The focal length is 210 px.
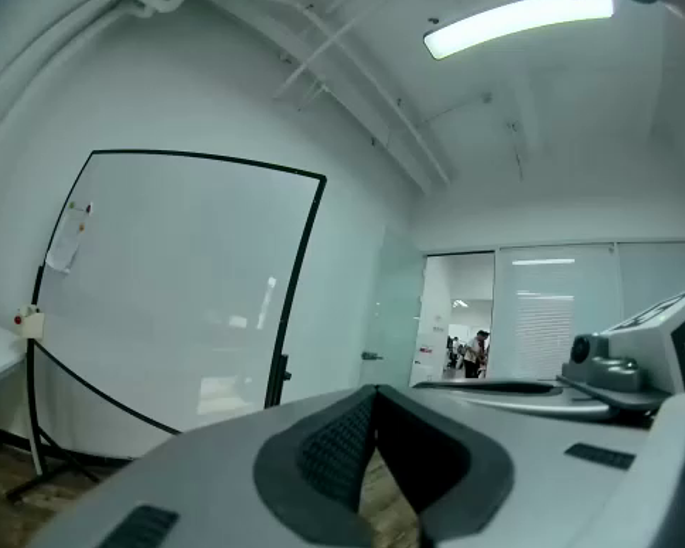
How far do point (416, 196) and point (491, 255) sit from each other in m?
1.26

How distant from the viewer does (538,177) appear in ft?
5.47

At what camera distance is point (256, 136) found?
138.9 centimetres

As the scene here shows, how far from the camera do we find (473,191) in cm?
217.0

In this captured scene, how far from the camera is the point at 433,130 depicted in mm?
1966

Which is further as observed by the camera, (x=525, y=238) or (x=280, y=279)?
(x=525, y=238)

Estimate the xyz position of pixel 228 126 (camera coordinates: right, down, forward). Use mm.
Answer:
(-804, -1003, 1244)

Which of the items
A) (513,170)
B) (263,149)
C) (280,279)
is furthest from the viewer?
(513,170)

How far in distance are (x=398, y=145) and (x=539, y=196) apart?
1.63 meters

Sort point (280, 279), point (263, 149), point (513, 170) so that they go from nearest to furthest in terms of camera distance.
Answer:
point (280, 279) < point (263, 149) < point (513, 170)

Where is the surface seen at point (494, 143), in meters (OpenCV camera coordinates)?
(1.637, -1.477, 1.800)

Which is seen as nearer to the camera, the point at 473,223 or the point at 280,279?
the point at 280,279

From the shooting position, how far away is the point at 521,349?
1.47m

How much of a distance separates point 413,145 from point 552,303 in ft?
7.17

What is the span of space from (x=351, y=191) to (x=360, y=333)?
1343mm

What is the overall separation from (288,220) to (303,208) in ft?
0.18

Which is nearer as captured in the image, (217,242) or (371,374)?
(217,242)

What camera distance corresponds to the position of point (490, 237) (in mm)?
1924

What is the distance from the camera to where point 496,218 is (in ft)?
6.32

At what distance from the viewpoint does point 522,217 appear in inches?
68.03

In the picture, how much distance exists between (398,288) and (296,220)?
1.63 m

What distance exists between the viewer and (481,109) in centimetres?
153.0

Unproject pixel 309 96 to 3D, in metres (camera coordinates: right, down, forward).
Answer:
(-0.317, -1.481, 1.513)
